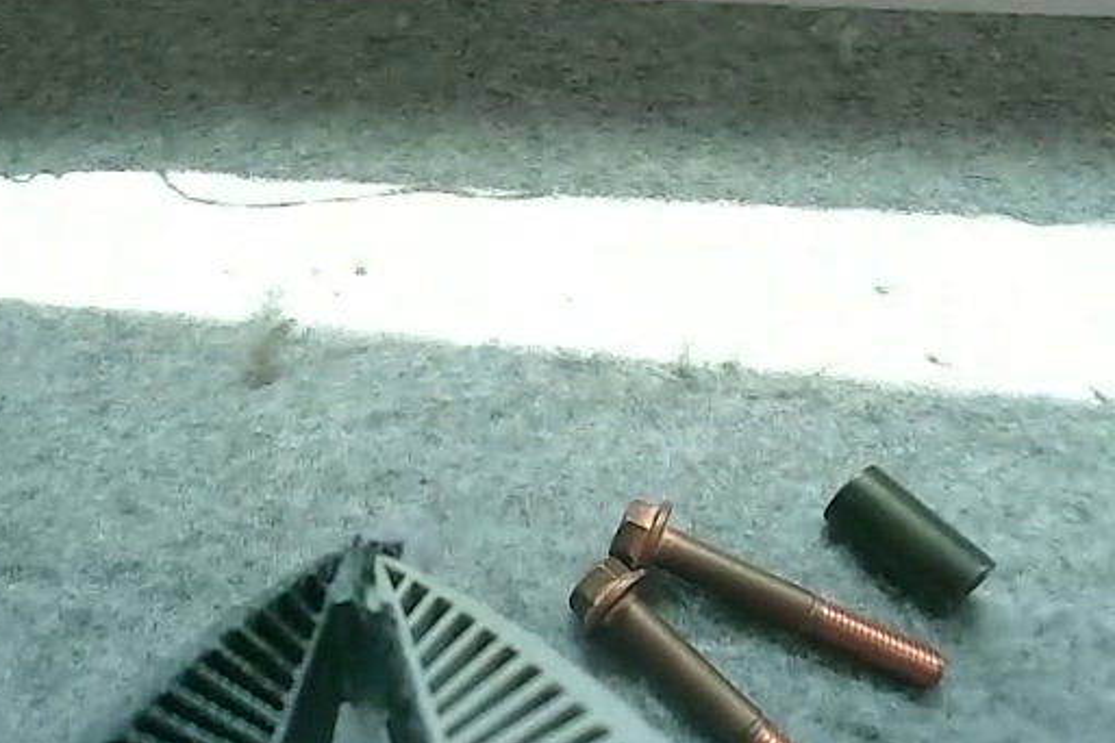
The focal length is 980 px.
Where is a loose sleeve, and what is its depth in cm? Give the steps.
Location: (909, 535)
Endpoints: (880, 574), (932, 509)
Apparent size = √((932 - 880)² + (574 - 509)²) = 83 px
Real size ≈ 1.9 cm
Depth = focal length · real size / apparent size = 980 · 1.9 / 83 = 22.4 cm
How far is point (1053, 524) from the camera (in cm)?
24.4
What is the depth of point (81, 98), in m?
0.367
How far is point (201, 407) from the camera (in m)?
0.269
